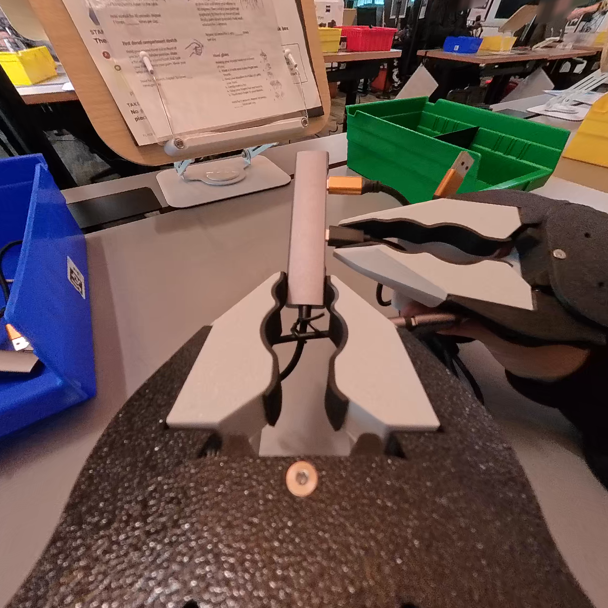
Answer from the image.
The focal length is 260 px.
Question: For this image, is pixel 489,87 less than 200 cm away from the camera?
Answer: no

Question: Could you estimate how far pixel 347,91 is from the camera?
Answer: about 209.9 cm

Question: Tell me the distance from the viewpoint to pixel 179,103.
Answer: about 30.9 cm

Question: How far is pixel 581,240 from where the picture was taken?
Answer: about 13.5 cm

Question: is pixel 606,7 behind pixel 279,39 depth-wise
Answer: yes

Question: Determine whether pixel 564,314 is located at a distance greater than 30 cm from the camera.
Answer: no

